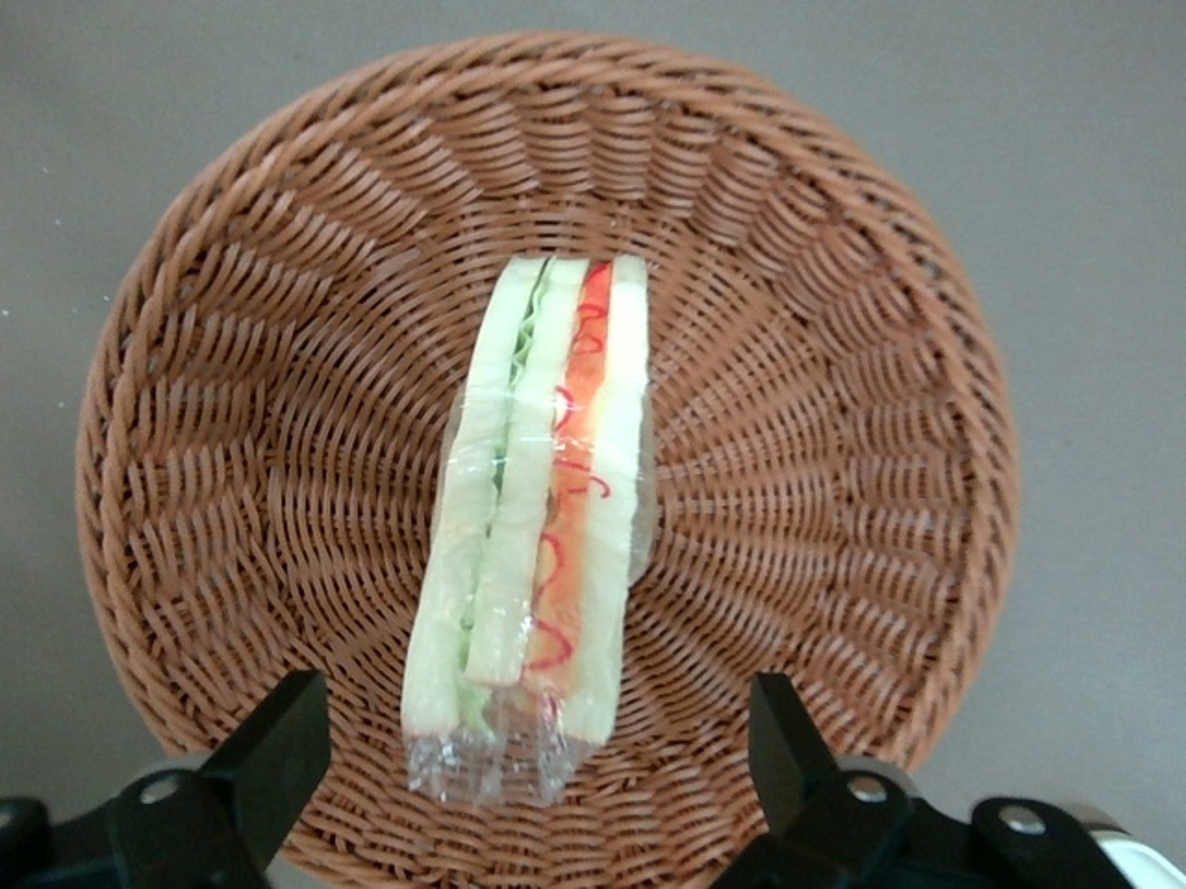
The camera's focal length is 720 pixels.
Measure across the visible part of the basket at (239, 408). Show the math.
True size ≈ 28.9 cm
Edges: (76, 461), (1016, 461)
Size in the image = 1016 − 76 = 940 px
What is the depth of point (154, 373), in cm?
21.7
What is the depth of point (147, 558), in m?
0.23
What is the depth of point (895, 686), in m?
0.25
